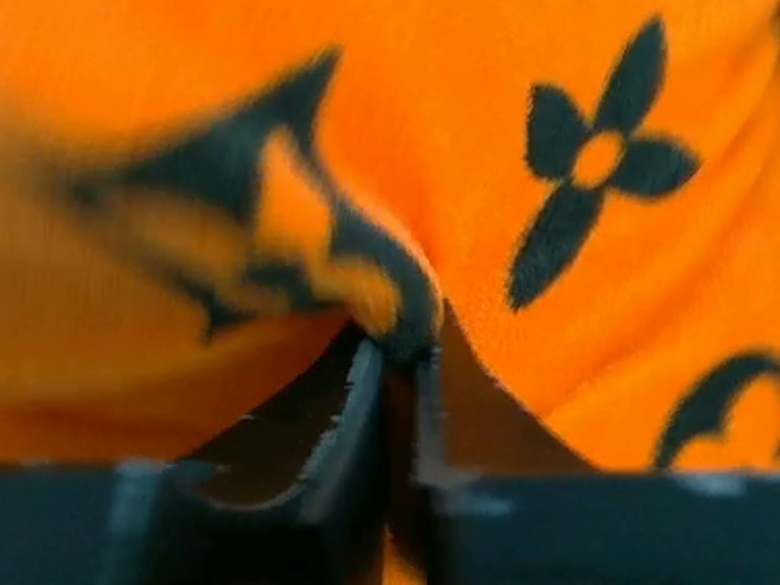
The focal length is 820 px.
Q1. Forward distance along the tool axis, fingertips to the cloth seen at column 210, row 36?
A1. About 1.9 centimetres

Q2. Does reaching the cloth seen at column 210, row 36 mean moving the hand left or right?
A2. Left

